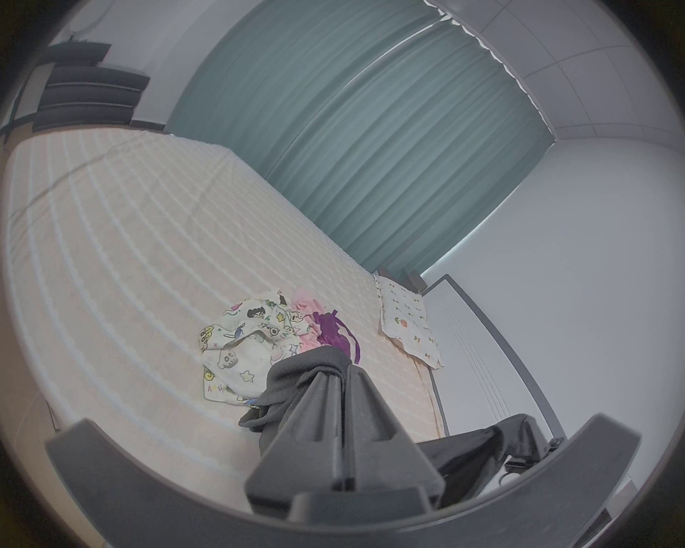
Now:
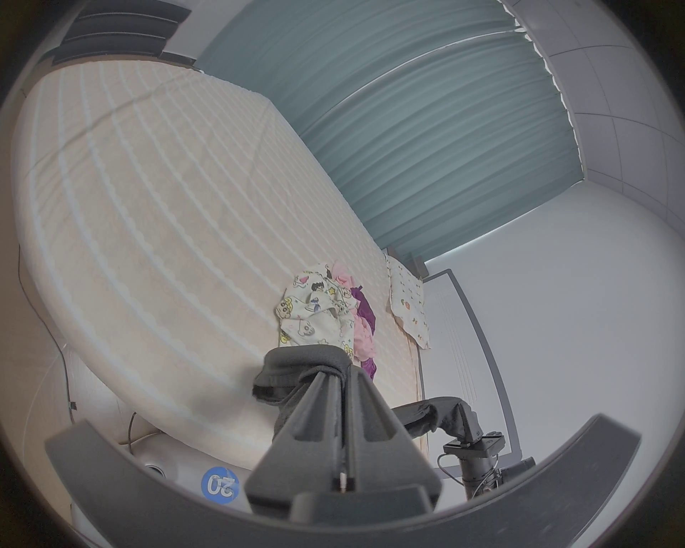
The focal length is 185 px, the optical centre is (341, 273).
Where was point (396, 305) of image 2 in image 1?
[390, 325]
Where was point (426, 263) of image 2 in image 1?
[422, 275]
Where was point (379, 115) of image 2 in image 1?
[335, 140]
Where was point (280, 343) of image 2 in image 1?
[205, 378]
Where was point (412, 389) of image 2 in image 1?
[429, 420]
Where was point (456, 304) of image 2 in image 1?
[462, 308]
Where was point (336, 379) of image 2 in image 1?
on the gripper
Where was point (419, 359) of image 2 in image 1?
[432, 382]
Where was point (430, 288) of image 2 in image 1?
[431, 299]
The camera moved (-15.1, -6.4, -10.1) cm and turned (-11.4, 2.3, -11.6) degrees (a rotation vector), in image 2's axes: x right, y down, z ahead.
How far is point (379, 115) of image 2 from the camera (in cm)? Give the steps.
Same point in image 1: (335, 140)
Lens distortion: too large to triangulate
Depth ≈ 119.9 cm
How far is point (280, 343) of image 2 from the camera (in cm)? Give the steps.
Same point in image 1: (205, 378)
Lens distortion: too large to triangulate
Depth ≈ 37.2 cm
